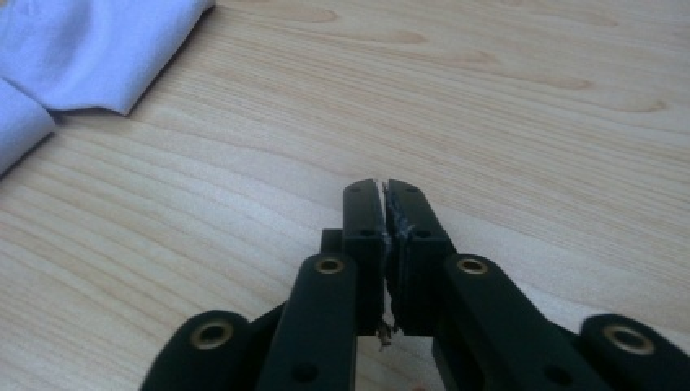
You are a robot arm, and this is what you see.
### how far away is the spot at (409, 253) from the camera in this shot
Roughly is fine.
Estimated at 76 mm.

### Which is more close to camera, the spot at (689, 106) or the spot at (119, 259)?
That's the spot at (119, 259).

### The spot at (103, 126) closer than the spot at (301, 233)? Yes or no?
no

